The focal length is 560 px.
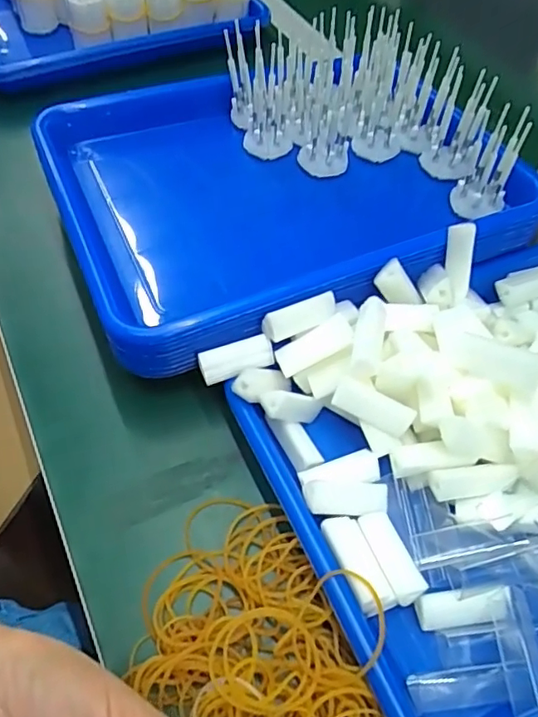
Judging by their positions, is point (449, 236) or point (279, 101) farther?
point (279, 101)

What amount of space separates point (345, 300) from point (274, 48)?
0.206 metres

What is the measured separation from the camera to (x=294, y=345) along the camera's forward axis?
33.9 cm

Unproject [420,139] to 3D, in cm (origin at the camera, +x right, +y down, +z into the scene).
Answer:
(12.5, -18.1, 46.0)

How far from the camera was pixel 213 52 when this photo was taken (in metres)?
0.625

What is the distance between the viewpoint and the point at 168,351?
12.94 inches

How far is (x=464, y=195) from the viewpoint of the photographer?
1.361 ft

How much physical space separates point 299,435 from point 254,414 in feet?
0.104

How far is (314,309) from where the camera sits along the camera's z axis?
34.0 centimetres

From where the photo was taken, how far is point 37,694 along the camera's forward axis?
0.181 m

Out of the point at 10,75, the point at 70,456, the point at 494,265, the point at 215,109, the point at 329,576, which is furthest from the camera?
the point at 10,75

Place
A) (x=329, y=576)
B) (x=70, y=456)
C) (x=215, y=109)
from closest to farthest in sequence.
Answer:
(x=329, y=576)
(x=70, y=456)
(x=215, y=109)

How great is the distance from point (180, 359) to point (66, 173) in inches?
8.17

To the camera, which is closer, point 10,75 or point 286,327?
point 286,327

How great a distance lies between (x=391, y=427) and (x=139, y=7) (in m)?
0.521

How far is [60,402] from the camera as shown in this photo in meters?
0.365

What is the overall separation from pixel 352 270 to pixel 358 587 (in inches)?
7.32

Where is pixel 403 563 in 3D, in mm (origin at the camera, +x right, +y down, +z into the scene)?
(69, 106, 286)

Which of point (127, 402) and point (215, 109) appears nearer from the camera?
point (127, 402)

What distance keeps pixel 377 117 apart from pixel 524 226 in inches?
6.14

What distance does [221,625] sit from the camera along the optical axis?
0.270m

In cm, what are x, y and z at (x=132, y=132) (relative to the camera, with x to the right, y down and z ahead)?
(-11.4, -18.9, 46.4)

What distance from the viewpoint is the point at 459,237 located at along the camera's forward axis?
1.198 ft
